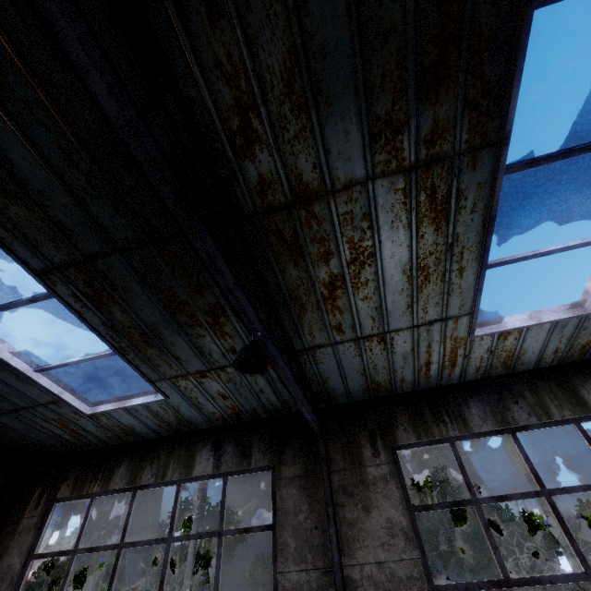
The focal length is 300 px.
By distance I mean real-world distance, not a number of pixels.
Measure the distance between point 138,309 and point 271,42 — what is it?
3850mm

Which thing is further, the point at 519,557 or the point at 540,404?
the point at 519,557

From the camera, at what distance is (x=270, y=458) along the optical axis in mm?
6324

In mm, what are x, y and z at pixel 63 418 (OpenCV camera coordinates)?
(-5176, 2748, 6586)

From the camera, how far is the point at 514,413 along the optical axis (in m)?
5.69

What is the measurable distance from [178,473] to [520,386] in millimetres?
7505

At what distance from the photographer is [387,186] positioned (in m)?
3.49

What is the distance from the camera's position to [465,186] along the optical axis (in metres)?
3.53

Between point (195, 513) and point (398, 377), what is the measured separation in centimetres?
2107

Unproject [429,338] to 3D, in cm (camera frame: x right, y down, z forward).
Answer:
(242, 77, 533)

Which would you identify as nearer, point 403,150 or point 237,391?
point 403,150

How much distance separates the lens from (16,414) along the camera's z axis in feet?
20.9

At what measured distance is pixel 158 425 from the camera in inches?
274

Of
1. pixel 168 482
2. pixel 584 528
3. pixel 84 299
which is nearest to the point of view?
pixel 84 299

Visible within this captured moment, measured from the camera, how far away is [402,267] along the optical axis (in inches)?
168

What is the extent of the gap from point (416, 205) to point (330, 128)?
1.42 m

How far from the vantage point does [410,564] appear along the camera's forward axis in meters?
4.71

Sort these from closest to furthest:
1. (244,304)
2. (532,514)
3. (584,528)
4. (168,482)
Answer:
(244,304) < (168,482) < (584,528) < (532,514)

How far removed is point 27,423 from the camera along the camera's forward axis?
6.65m

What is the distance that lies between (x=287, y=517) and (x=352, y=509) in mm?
1227

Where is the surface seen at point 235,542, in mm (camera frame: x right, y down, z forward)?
(-4797, 19893, 23797)

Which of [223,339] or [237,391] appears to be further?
[237,391]

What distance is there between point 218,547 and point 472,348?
240 inches
